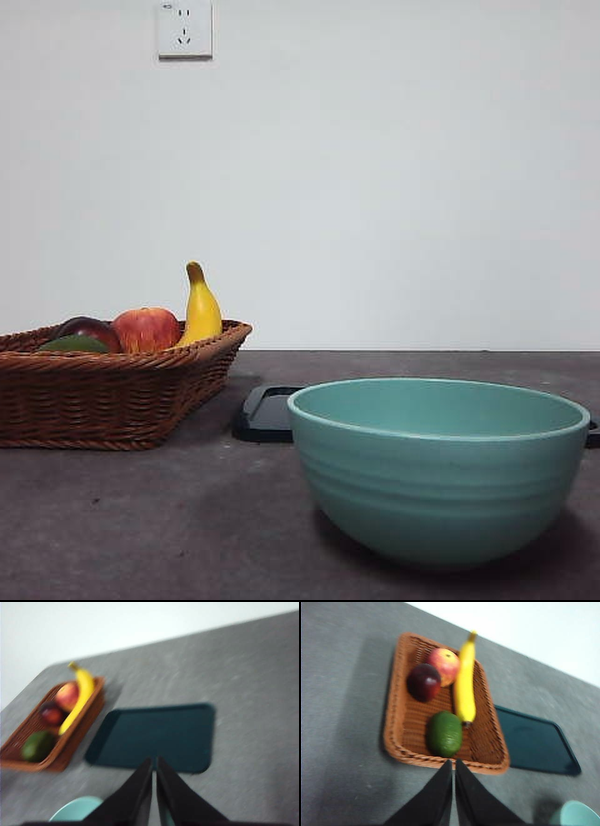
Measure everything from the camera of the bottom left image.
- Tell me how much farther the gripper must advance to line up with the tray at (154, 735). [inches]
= 11.2
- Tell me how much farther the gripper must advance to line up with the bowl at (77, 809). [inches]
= 5.9
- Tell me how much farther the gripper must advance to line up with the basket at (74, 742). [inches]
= 12.6
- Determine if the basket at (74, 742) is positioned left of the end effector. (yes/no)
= Yes.
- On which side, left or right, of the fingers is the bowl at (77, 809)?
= left
